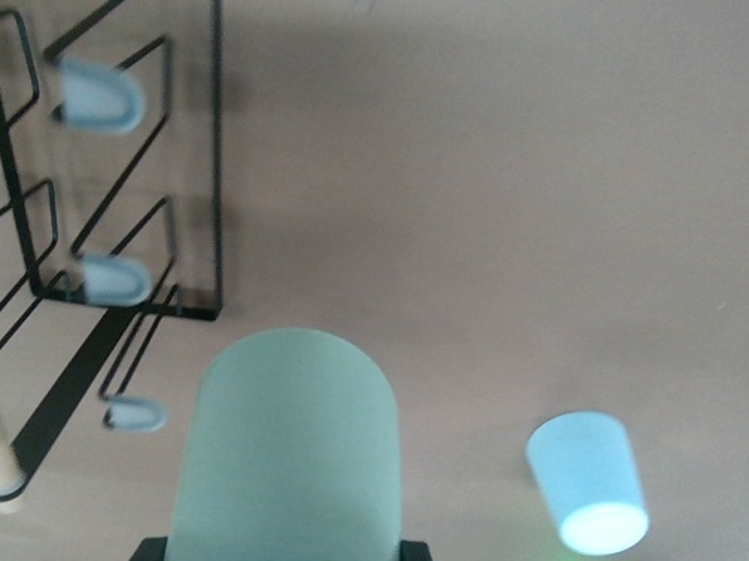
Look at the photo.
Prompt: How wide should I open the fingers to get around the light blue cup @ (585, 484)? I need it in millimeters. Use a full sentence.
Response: The width across the light blue cup @ (585, 484) works out to 68 millimeters.

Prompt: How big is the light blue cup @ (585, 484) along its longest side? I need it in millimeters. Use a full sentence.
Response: Lengthwise, the light blue cup @ (585, 484) comes in at around 103 millimeters.

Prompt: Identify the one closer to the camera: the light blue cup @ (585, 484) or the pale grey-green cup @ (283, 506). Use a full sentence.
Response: Of the light blue cup @ (585, 484) and the pale grey-green cup @ (283, 506), the lower depth value goes to the pale grey-green cup.

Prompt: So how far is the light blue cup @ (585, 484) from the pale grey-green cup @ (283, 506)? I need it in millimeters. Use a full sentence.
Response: Taking depth into account, the light blue cup @ (585, 484) and the pale grey-green cup @ (283, 506) are 328 millimeters apart.

